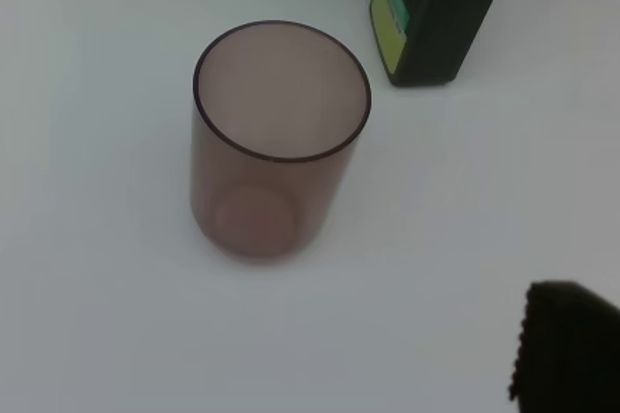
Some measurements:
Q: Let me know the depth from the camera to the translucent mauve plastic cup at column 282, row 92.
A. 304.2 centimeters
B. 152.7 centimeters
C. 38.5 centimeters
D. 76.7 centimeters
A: C
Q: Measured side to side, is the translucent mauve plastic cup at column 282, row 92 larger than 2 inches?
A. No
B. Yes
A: B
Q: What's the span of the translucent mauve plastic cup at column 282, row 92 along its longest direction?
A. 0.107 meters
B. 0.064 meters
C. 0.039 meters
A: A
